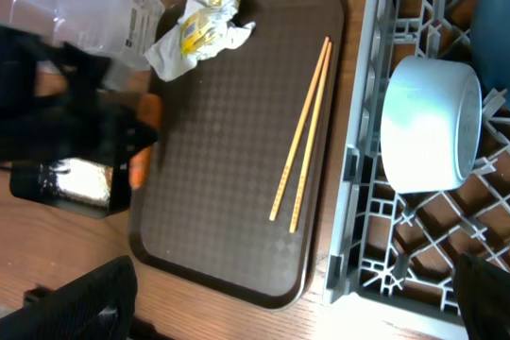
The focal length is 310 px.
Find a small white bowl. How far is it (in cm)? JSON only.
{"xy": [432, 105], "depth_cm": 21.0}
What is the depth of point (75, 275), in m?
0.55
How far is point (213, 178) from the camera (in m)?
0.44
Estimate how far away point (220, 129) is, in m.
0.43
